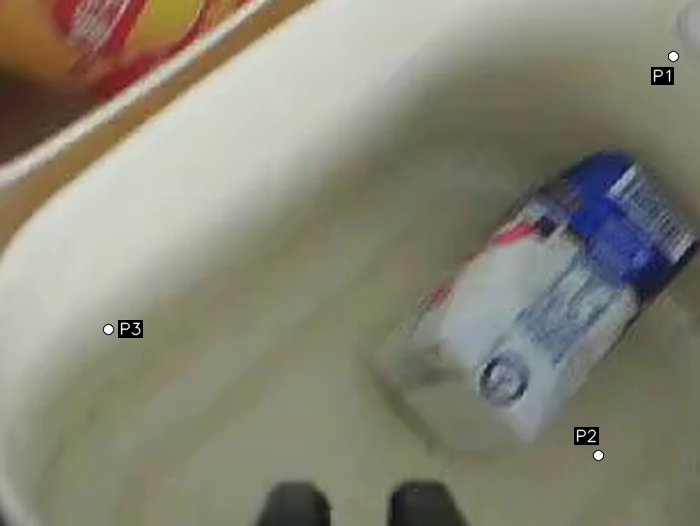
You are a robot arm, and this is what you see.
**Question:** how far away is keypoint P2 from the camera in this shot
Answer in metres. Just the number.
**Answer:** 0.357

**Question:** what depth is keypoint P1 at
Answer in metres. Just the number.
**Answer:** 0.342

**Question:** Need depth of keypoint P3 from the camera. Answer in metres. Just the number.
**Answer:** 0.277

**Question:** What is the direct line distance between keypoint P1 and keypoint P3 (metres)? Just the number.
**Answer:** 0.187

